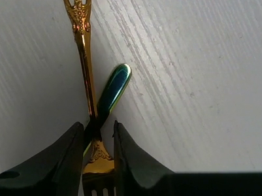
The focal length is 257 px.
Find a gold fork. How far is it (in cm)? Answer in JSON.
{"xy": [77, 24], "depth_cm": 14.2}
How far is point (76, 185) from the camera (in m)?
0.124
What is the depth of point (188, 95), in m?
0.153
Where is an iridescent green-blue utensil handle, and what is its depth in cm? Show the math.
Pixel: (114, 87)
Opposite edges: (83, 150), (126, 63)
Apparent span = sqrt((126 - 83)**2 + (150 - 63)**2) = 97 px
Real span ~ 5.7 cm
Depth = focal length * real span / apparent span = 257 * 5.7 / 97 = 15.1 cm
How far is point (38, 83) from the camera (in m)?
0.147
